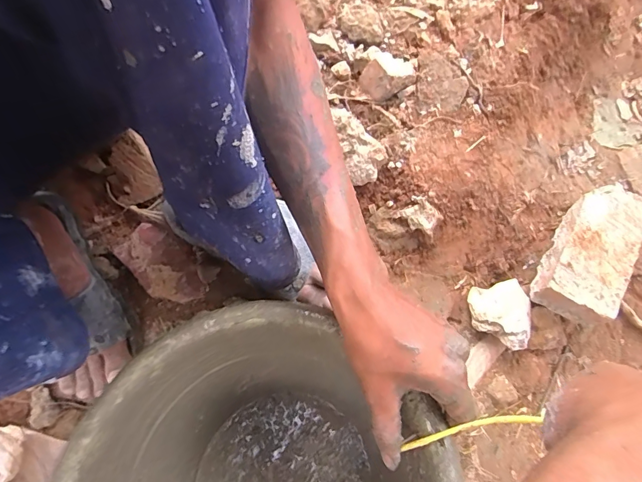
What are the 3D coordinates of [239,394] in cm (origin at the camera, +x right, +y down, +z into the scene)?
(-8.8, 16.9, 44.6)

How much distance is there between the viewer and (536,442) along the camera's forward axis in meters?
0.454

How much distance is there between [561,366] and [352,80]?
0.453 metres

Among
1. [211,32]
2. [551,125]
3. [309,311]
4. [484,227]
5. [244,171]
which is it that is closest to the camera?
[211,32]

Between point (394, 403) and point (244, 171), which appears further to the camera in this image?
point (394, 403)

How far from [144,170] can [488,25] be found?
1.629 ft

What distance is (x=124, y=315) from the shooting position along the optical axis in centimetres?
50.9

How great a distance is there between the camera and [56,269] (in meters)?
0.434

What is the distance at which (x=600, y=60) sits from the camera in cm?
59.9

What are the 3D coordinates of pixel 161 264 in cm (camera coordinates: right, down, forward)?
(-20.4, 3.1, 53.6)

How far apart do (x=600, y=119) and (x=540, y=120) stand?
4.26 inches

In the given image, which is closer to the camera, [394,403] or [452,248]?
[394,403]

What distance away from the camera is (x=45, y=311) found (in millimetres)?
378

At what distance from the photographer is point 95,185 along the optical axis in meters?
0.550

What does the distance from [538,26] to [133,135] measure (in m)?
0.563

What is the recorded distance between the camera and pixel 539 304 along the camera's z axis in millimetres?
472

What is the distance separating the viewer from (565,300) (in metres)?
0.432

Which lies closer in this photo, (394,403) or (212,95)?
(212,95)

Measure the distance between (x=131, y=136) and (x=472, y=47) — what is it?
455mm

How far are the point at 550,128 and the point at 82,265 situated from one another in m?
0.650

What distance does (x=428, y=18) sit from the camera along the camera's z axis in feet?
1.739

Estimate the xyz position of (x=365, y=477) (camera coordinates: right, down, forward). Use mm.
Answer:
(52, 268, 447)

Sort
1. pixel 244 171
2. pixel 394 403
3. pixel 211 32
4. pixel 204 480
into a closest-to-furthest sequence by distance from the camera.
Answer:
pixel 211 32, pixel 244 171, pixel 394 403, pixel 204 480
